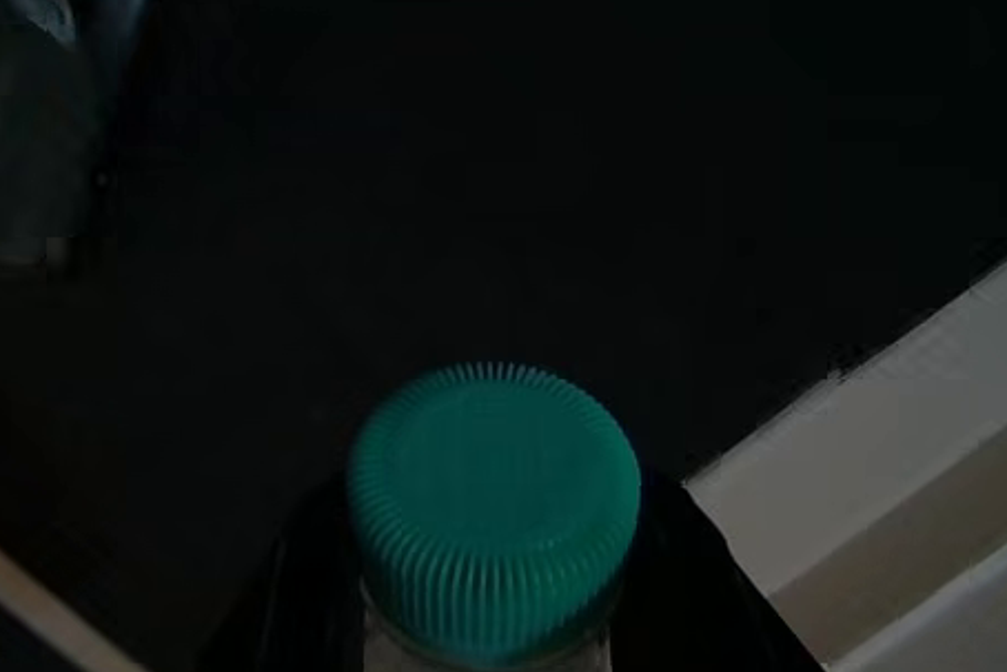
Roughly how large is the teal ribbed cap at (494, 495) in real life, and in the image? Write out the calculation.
Physical size ≈ 2.9 cm
Edge pixels: (494, 364), (494, 668)
Apparent size = 668 − 364 = 304 px
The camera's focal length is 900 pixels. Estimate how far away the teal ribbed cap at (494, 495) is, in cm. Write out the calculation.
Depth = focal length × physical size ÷ apparent size = 900 × 2.9 ÷ 304 = 8.6 cm
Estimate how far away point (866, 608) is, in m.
0.66
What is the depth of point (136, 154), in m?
0.52
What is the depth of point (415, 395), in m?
0.09
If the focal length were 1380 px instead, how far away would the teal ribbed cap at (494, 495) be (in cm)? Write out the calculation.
Depth = focal length × physical size ÷ apparent size = 1380 × 2.9 ÷ 304 = 13.2 cm
